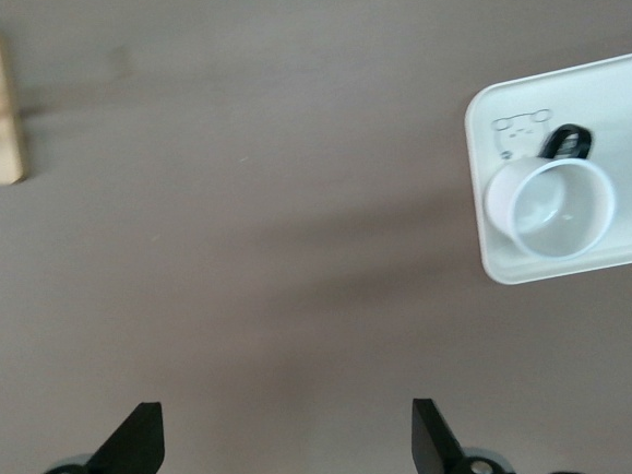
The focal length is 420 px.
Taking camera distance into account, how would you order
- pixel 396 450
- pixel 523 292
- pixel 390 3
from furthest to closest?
pixel 396 450, pixel 523 292, pixel 390 3

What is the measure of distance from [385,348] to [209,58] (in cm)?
38.6

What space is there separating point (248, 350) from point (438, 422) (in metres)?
0.425

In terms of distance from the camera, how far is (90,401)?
1.824ft

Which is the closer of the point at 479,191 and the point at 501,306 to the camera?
the point at 479,191

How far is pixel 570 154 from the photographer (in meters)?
0.443

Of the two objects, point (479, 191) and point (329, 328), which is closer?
point (479, 191)

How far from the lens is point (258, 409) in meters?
0.547

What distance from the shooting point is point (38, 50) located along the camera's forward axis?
451 millimetres

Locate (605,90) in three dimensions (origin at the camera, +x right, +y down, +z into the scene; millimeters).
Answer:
(296, -150, 433)

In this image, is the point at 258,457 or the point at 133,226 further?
the point at 258,457

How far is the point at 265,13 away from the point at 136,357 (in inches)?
17.05

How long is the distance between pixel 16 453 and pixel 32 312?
22.6cm

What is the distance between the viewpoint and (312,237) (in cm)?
48.7

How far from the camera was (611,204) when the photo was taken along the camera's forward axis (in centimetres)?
38.4

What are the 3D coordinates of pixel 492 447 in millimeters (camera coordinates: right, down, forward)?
(232, 276, 543)

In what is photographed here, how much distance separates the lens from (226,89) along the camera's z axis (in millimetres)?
452

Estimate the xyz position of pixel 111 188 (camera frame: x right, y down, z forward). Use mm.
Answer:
(-233, -55, 484)

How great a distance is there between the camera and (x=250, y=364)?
1.741ft

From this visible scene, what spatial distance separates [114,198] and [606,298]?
1.918 ft

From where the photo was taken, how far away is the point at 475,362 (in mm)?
516

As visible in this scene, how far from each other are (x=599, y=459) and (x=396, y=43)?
0.578 m

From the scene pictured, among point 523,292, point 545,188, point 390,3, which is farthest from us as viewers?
point 523,292
